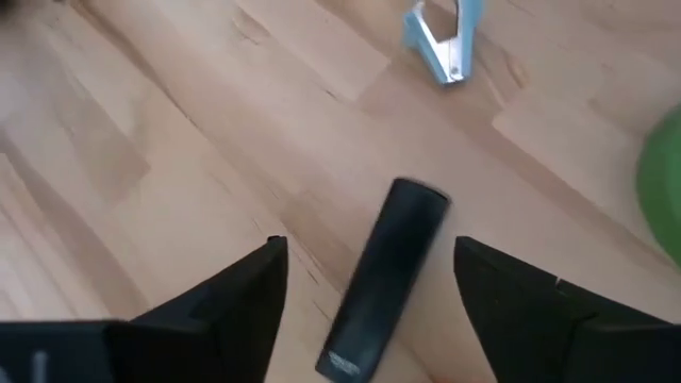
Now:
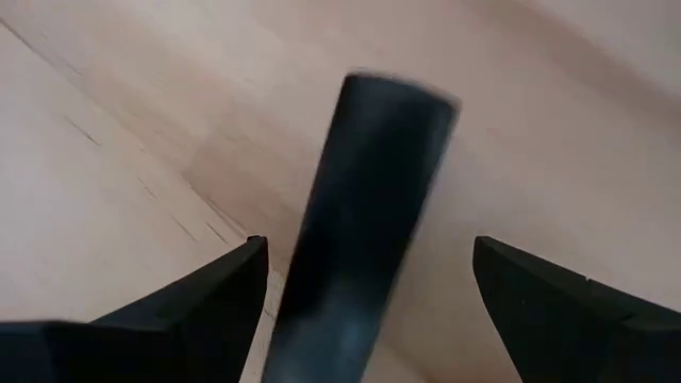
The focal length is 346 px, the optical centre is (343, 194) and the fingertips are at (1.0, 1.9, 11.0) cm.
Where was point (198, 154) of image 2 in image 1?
[289, 204]
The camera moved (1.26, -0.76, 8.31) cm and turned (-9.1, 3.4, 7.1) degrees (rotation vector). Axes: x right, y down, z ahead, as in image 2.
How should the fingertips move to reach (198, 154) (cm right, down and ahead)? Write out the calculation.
Match in image 1: (289, 204)
Lens distortion: small
With the camera's turn undone = (289, 204) rotated by (9.1, -3.4, -7.1) degrees = (266, 157)
Parallax in x = 266 - 198 = 68 px
Pixels from centre = 266 - 343 = -77 px
Depth = (focal length · move right - pixels from centre · move ahead) / parallax = (346 · 1.26 - (-77) · 8.31) / 68 = (435.96 - (-639.87)) / 68 = 1075.83 / 68 = 15.8 cm
Right of the camera = (x - centre x) · depth / focal length = (198 - 343) · 15.8 / 346 = -6.6 cm
Down from the camera = (y - centre y) · depth / focal length = (154 - 194) · 15.8 / 346 = -1.8 cm
From the fingertips = (right, down, depth) - fingertips = (-6.6, -1.8, 15.8) - (1.0, 1.9, 11.0) = (-7.6, -3.7, 4.8) cm
Would the fingertips close on that exact spot? no
